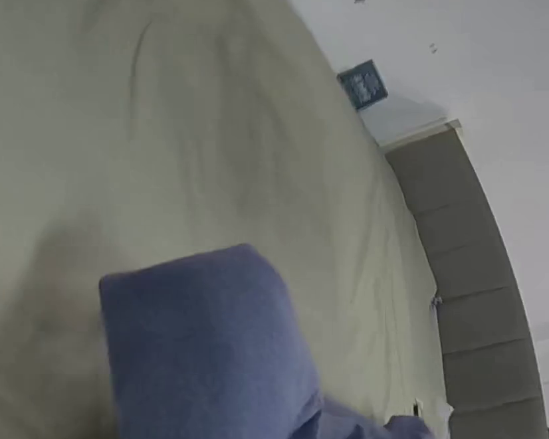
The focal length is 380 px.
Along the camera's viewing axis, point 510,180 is 1704 millimeters out.
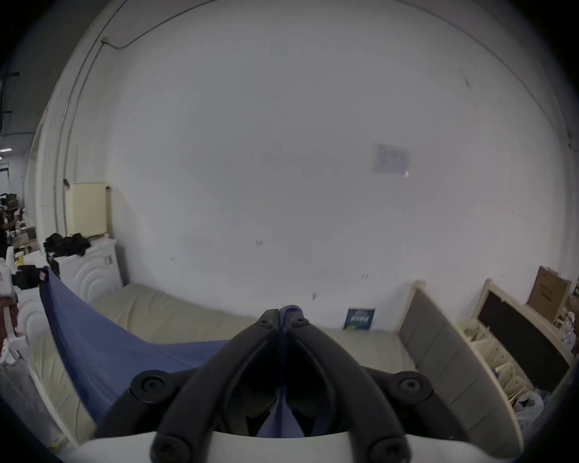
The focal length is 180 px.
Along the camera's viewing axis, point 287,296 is 1042 millimeters out.
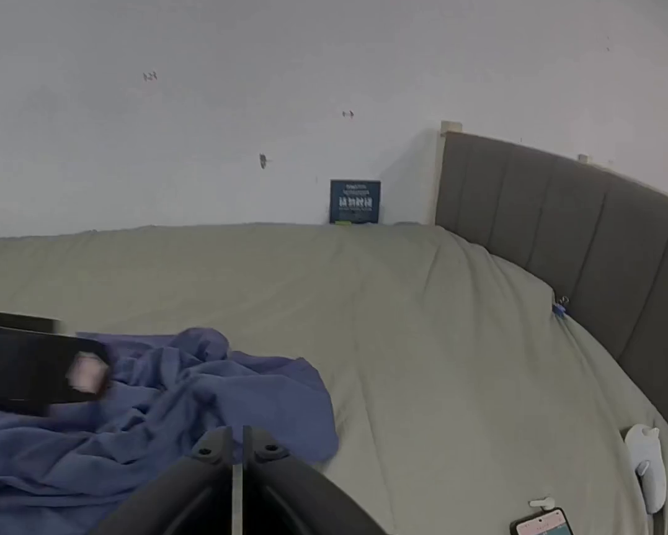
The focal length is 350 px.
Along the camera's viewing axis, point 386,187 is 1210 millimeters out.
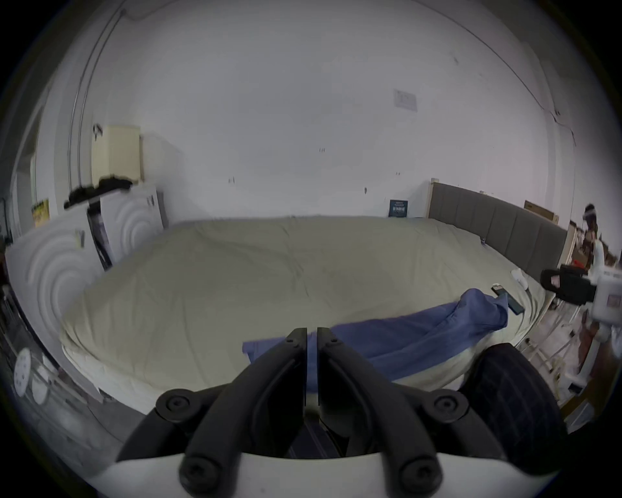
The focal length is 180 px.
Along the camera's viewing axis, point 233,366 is 284 millimeters out.
